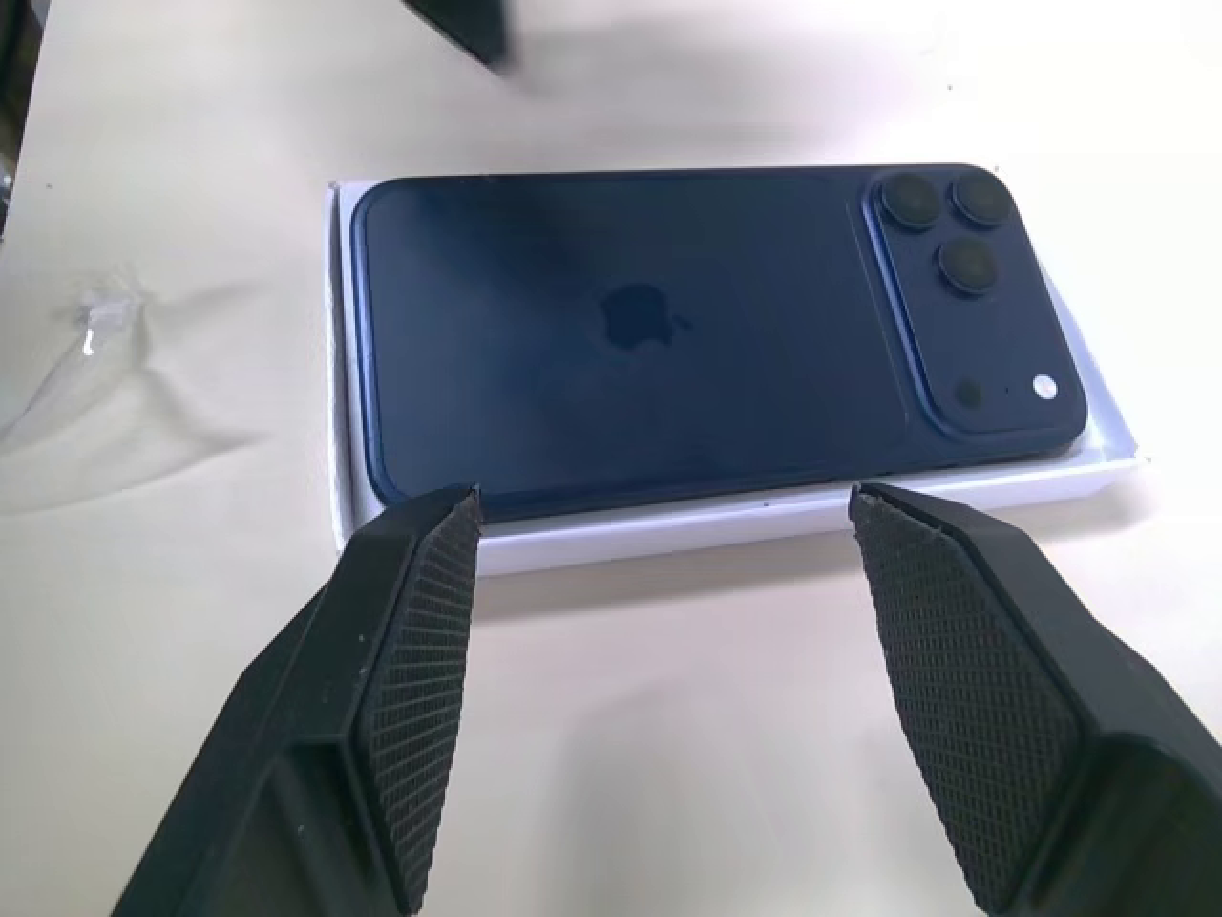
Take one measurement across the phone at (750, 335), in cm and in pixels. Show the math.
Actual span ≈ 15.2 cm
Endpoints: (359, 354), (1057, 321)
Span in pixels = √((1057 − 359)² + (354 − 321)²) = 699 px
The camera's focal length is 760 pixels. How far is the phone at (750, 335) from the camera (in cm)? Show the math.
Depth = focal length × actual span ÷ span in pixels = 760 × 15.2 ÷ 699 = 16.5 cm
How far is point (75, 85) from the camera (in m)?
0.201
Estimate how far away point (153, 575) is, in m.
0.145
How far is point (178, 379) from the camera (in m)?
0.165
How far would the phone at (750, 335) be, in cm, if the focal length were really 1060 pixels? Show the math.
Depth = focal length × actual span ÷ span in pixels = 1060 × 15.2 ÷ 699 = 23.1 cm
